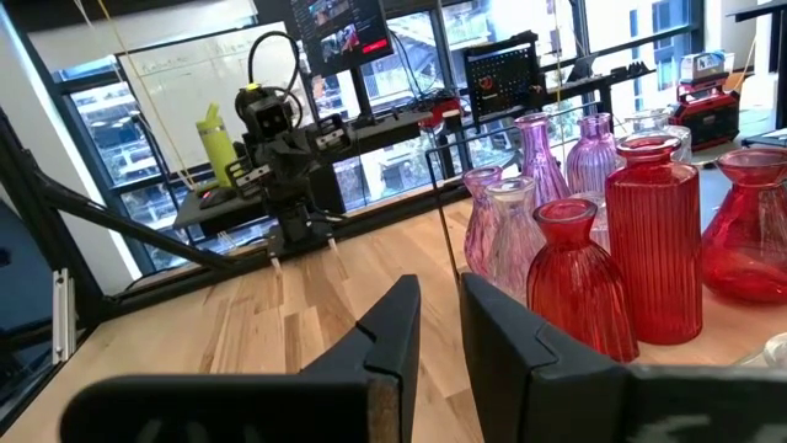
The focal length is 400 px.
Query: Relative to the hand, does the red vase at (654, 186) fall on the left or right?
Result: right
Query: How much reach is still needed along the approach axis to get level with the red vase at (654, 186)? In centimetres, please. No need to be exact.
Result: 13
